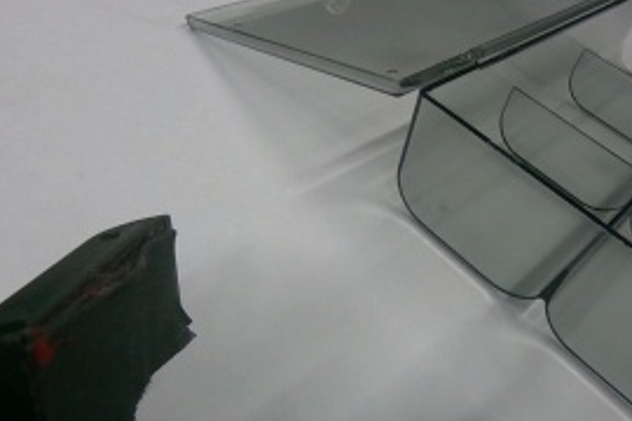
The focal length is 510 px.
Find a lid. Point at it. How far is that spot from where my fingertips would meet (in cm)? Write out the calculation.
Where the fingertips would meet: pixel (413, 256), depth ≈ 11.4 cm
Lid: pixel (396, 26), depth ≈ 25.6 cm
Ahead = object depth − fingertip depth = 25.6 − 11.4 = 14.2 cm
Right of the fingertips ≈ 0.4 cm
Down from the fingertips ≈ -10.6 cm
Total distance = √(ahead² + right² + down²) = √(14.2² + 0.4² + (-10.6)²) = 17.7 cm
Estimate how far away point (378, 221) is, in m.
0.17
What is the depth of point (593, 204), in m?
0.20
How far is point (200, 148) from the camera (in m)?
0.18
